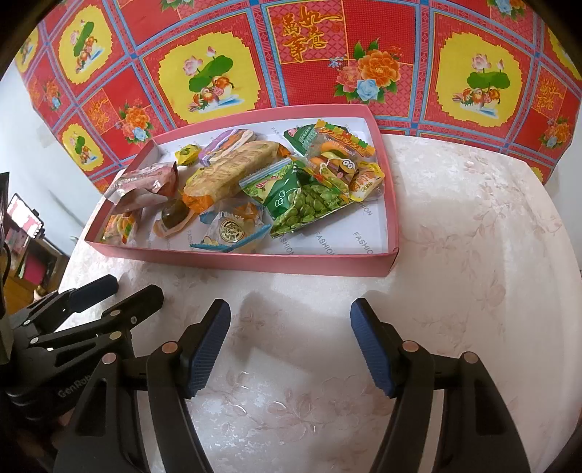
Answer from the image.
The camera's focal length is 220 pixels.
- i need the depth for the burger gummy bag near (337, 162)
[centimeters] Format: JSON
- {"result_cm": 13.8}
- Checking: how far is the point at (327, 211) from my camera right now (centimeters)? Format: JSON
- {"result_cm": 13.7}
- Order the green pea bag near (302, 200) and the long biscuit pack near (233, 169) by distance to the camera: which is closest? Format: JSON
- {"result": "green pea bag"}
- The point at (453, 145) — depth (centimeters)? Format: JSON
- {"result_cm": 18.3}
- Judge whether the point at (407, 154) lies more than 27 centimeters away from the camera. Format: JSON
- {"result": false}
